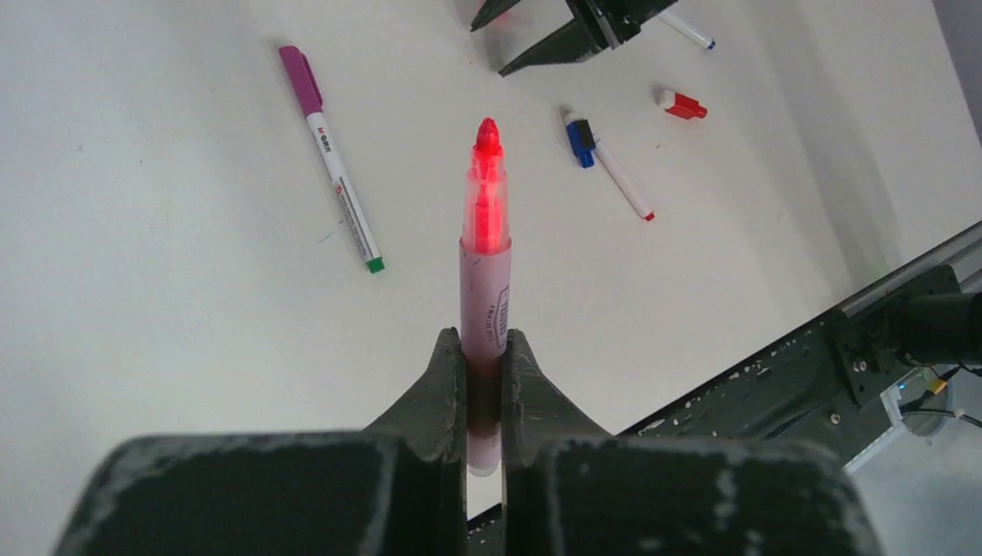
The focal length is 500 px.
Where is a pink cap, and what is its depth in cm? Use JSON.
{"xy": [294, 60], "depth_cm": 28.9}
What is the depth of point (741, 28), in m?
0.444
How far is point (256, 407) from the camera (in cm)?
27.0
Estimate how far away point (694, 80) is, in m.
0.415
